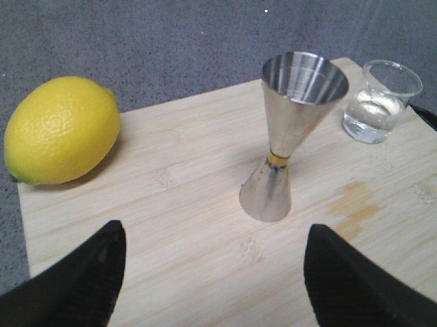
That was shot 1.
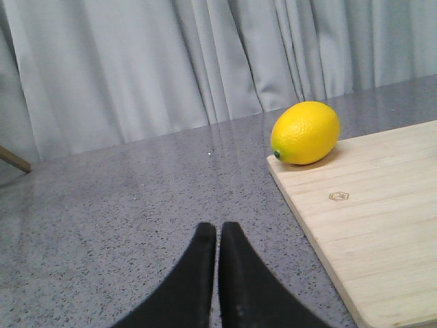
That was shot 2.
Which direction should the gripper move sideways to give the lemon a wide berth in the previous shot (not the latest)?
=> Right
